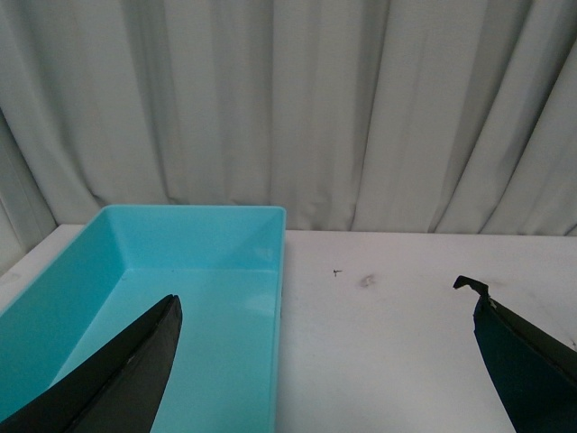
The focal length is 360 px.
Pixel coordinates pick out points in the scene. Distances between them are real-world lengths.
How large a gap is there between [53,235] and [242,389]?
448 mm

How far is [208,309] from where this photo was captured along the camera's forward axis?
45.0 centimetres

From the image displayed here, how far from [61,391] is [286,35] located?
0.44 metres

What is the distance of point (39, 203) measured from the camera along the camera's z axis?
57.9cm

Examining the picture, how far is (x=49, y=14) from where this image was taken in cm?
43.6

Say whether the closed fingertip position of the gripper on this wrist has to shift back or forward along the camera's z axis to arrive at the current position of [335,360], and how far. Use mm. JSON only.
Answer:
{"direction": "forward", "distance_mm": 290}

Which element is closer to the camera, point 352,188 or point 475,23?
point 475,23

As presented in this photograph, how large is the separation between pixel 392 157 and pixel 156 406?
18.97 inches

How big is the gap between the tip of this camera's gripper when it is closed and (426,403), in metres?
0.32

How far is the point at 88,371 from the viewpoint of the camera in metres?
0.07

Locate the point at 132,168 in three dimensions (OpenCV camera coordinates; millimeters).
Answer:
(-234, -80, 538)

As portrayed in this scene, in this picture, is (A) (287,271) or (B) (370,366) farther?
(A) (287,271)

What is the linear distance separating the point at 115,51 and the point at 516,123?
1.754ft

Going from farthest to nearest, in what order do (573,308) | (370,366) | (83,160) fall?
(83,160) > (573,308) > (370,366)

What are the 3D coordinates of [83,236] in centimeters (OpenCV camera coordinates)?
(-24.4, 1.8, 42.7)

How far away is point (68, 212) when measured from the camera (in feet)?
1.99

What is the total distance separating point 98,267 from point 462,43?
1.723 feet

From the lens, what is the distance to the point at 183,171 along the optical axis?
1.786 feet

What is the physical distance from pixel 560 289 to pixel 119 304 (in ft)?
1.96

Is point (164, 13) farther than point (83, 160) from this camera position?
No

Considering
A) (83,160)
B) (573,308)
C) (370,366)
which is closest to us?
(370,366)

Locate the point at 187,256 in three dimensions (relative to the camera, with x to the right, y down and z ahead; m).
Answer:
(-0.142, 0.049, 0.507)

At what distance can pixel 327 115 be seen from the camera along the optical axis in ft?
1.58

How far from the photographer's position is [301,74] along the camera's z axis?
451mm

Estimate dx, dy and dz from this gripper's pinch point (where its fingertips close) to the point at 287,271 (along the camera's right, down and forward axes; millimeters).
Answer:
(-10, 51, 417)

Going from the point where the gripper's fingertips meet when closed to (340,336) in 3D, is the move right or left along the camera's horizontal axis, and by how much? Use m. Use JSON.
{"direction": "right", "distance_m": 0.052}

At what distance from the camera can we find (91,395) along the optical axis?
0.210 feet
